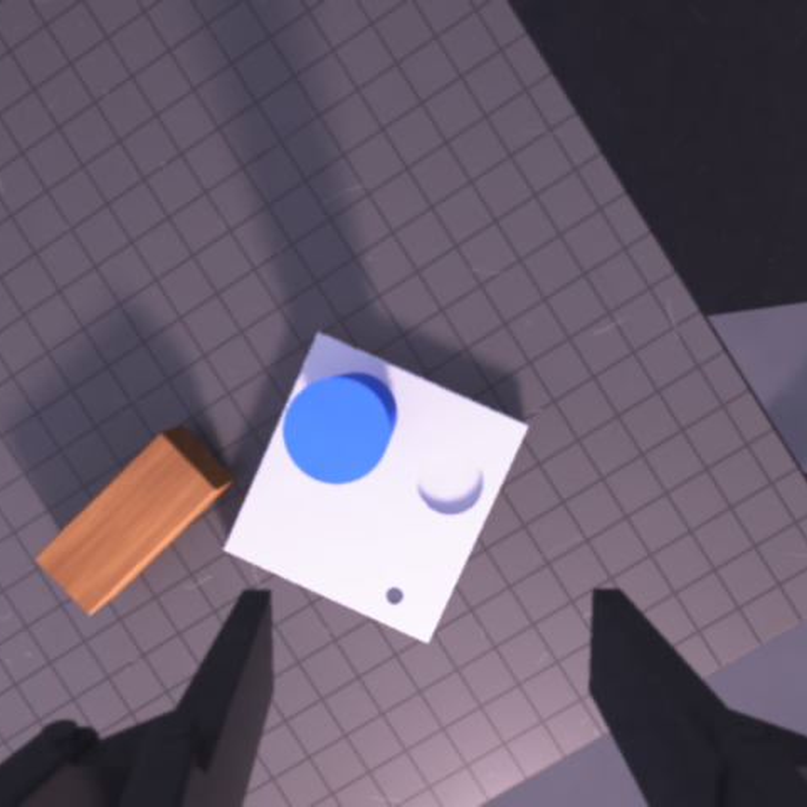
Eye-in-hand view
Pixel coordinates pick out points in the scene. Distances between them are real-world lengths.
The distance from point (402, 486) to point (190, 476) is 7.8 centimeters.
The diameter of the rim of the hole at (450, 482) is 2.5 centimeters.
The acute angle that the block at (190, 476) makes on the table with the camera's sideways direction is 44°.
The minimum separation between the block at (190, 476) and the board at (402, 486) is 0.8 centimeters.
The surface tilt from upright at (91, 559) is 90°.
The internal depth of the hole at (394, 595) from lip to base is 0.5 centimeters.
